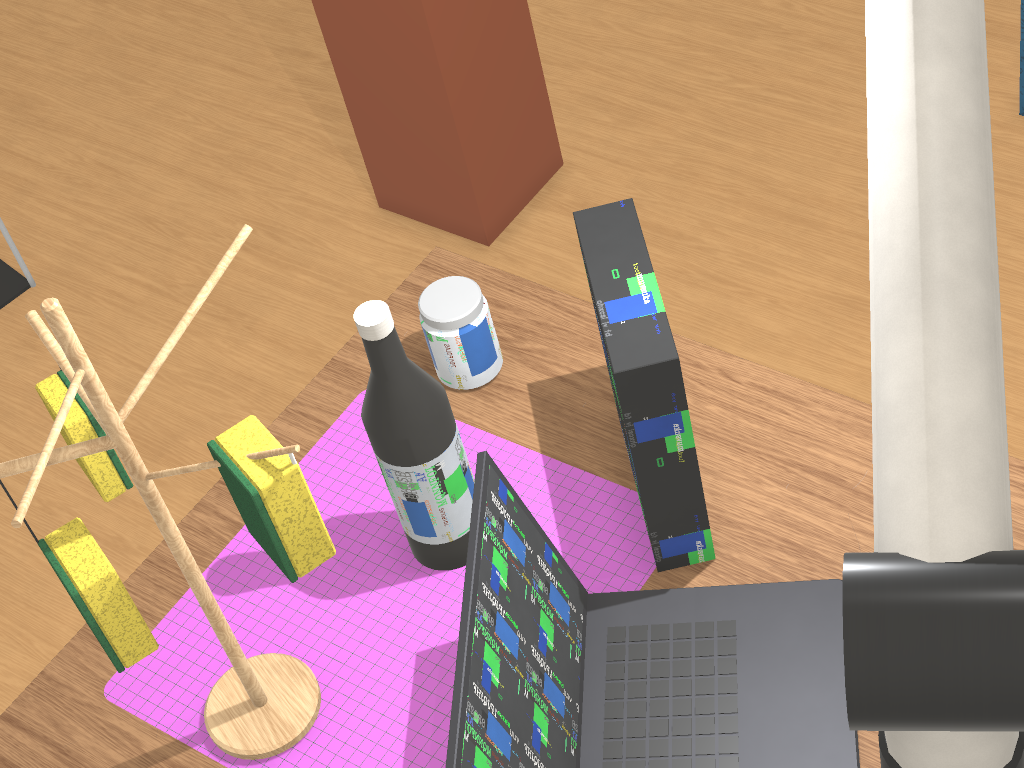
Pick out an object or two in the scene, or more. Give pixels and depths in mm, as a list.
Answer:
- sponge [84, 429]: 1412 mm

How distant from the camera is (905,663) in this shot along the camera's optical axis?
0.793 meters

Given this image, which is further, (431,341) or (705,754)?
(431,341)

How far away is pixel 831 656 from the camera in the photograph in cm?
152.3

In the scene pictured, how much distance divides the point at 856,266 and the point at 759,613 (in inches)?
61.12

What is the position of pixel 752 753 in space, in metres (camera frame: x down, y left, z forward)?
(0.299, -0.194, 1.476)

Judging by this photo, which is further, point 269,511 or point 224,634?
point 224,634

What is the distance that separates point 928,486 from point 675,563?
0.803 m

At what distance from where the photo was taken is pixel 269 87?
3.675 meters

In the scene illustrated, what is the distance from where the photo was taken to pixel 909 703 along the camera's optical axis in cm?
79.9

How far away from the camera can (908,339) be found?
0.869 metres

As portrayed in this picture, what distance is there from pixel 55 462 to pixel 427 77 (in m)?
1.744

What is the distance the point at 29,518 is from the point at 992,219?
234.8 cm

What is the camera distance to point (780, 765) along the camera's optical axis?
4.802 feet

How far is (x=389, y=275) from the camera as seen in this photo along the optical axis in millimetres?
3229

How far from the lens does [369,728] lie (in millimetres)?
1577

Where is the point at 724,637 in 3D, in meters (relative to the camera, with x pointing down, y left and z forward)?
(0.216, -0.181, 1.556)
